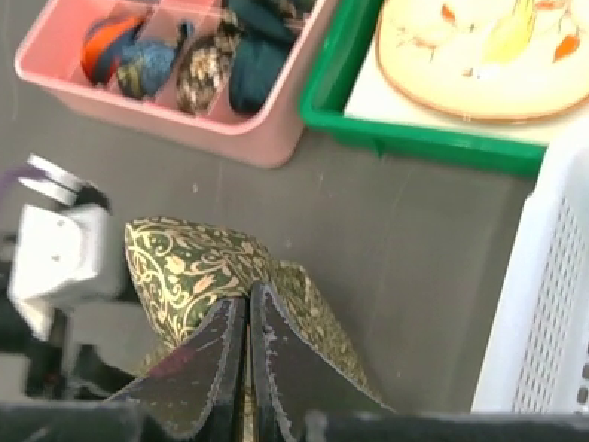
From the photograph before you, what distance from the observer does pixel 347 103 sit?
19.73 inches

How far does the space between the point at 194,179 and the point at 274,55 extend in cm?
14.3

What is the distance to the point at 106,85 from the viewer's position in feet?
1.863

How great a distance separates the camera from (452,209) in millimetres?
462

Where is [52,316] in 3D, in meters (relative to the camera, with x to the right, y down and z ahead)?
(-0.129, 0.051, 0.304)

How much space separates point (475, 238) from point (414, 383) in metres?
0.117

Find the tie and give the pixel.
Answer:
[188,262]

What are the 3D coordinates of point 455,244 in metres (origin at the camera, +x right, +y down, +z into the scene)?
(0.122, 0.018, 0.450)

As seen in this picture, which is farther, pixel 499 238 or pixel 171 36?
pixel 171 36

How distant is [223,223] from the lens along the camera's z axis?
0.523 m

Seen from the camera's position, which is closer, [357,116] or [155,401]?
[155,401]

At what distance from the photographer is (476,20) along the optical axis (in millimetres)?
492

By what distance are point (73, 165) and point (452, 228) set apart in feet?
1.298

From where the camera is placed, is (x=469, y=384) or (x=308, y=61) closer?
(x=469, y=384)

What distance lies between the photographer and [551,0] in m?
0.477

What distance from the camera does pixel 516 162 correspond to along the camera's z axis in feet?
1.379

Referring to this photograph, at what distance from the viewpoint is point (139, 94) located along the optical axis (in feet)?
1.749

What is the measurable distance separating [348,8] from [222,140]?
0.154 meters
